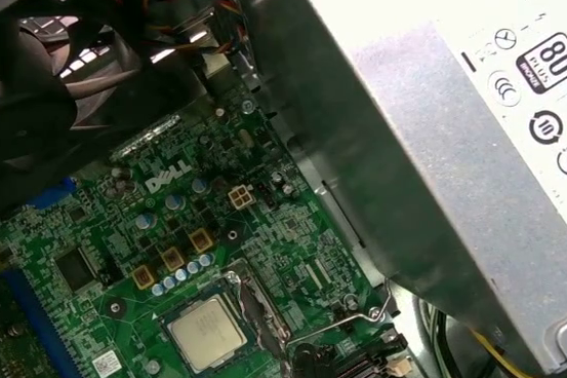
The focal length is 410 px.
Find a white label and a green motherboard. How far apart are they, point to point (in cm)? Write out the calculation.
White label: pixel (528, 21), depth ≈ 8.1 cm
Green motherboard: pixel (191, 255), depth ≈ 22.1 cm
Offset across the image ≈ 12.0 cm
Depth offset = 22.1 − 8.1 = 14.0 cm
Straight-line distance = √(offset across the image² + depth offset²) = √(12.0² + 14.0²) = 18.4 cm
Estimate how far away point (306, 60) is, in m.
0.112
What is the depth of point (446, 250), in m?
0.092
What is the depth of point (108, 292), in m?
0.221
